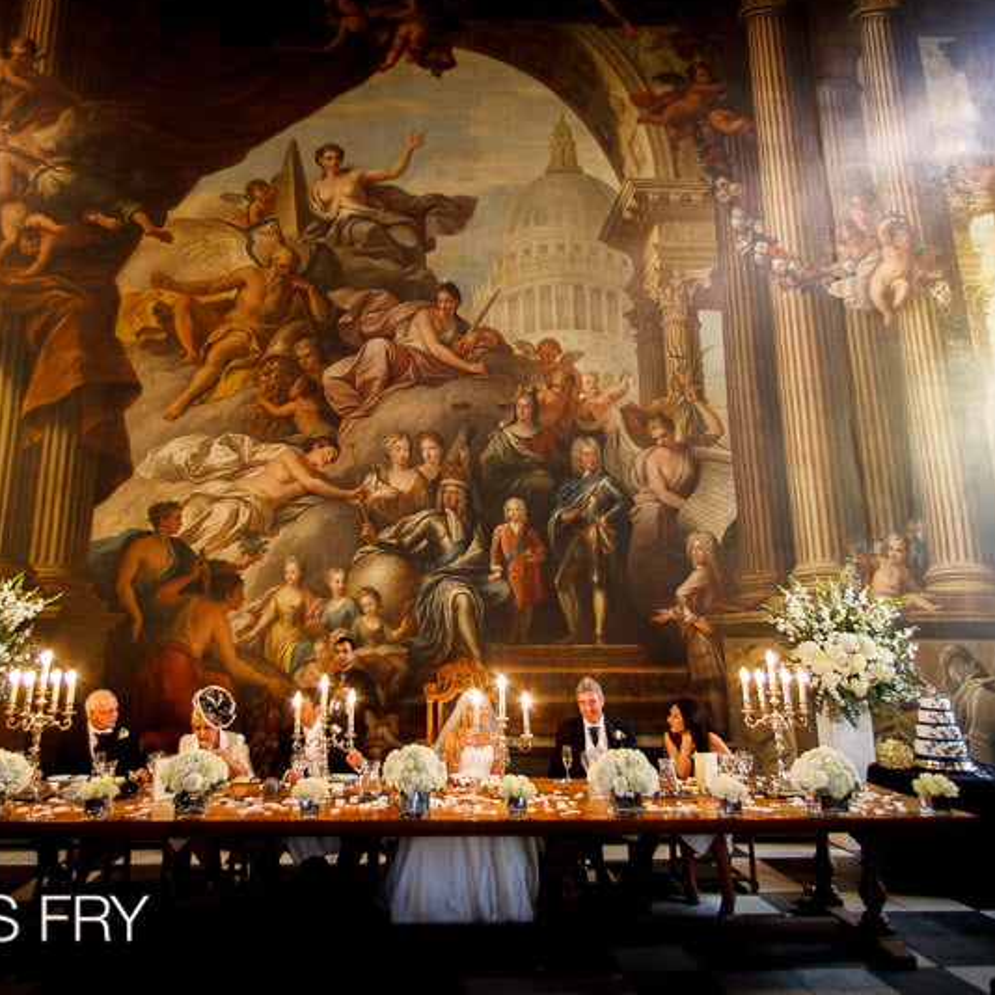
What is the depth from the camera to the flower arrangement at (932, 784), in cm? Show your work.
Edge pixels: (911, 784), (959, 788)
Actual size parallel to the image plane ≈ 28.8 cm
Apparent size = sqrt((959 - 911)^2 + (788 - 784)^2) = 48 px
Focal length ≈ 840 px
Distance = focal length * actual size / apparent size = 840 * 28.8 / 48 = 504.0 cm
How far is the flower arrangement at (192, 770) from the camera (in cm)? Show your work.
Edge pixels: (164, 774), (229, 774)
Actual size parallel to the image plane ≈ 38.3 cm
Apparent size = 229 - 164 = 65 px
Distance = focal length * actual size / apparent size = 840 * 38.3 / 65 = 495.0 cm
